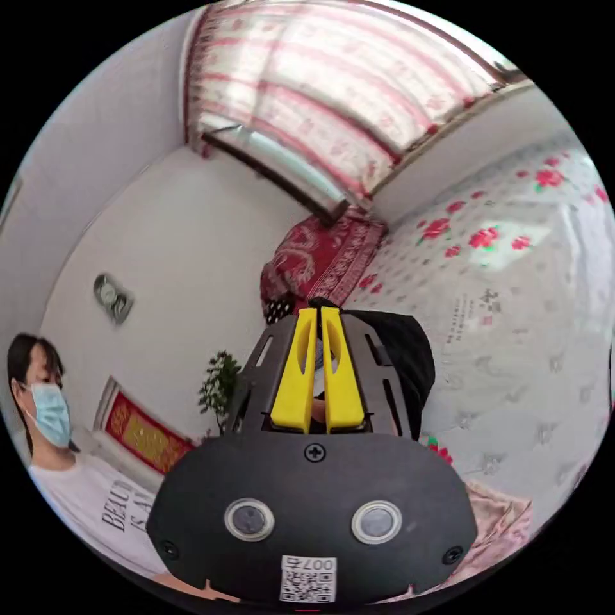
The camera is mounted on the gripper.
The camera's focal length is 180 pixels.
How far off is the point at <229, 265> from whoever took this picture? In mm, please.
1766 mm
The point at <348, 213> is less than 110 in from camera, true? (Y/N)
Y
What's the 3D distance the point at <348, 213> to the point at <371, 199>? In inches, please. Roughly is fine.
11 in
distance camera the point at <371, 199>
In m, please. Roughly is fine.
1.47 m
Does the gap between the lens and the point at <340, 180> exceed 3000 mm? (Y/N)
N
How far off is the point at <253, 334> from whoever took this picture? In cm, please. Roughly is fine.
183 cm
